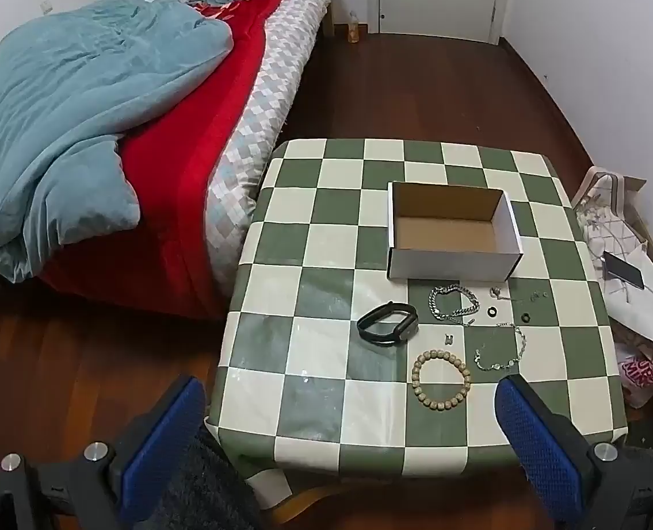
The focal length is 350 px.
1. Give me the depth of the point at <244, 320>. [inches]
18.1 inches
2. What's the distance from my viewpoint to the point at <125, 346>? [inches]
35.3 inches
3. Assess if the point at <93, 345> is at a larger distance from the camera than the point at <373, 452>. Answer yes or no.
Yes
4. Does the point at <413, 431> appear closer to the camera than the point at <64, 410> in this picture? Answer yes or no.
Yes
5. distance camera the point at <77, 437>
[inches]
29.3 inches
